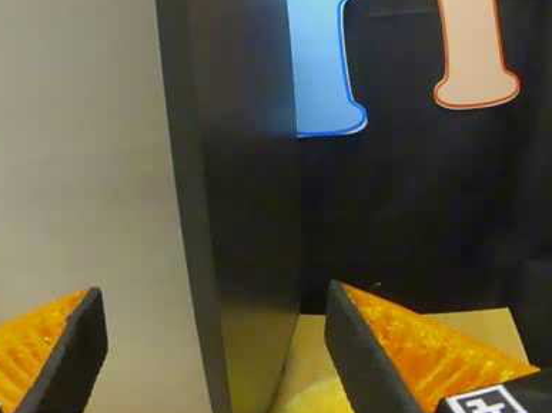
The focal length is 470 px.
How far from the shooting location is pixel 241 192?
28.9 cm

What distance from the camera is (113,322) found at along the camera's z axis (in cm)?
29.0

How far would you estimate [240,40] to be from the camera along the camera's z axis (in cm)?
26.4

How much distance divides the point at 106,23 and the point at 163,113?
0.060m

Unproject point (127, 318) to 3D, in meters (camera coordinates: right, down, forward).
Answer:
(-0.093, 0.088, 0.283)

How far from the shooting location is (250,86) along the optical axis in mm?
290

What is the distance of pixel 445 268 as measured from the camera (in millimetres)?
890

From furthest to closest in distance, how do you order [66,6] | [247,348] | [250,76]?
1. [247,348]
2. [250,76]
3. [66,6]

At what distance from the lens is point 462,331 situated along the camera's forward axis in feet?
2.340

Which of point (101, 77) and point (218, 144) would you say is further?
point (218, 144)

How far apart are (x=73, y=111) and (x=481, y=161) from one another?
768mm

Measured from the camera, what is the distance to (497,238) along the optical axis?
2.841 ft

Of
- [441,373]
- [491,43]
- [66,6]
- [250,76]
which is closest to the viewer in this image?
[441,373]

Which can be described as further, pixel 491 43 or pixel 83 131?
pixel 491 43

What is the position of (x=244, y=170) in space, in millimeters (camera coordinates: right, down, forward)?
(-20, -26, 294)

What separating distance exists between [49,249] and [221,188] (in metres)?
0.126

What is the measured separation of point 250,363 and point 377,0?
671 millimetres

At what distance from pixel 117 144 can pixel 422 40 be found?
0.670m

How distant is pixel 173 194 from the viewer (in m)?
0.234

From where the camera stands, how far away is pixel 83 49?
205 mm

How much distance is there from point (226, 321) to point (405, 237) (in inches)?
25.38

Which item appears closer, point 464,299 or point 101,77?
point 101,77

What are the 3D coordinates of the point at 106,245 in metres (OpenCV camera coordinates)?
(-0.099, 0.030, 0.258)
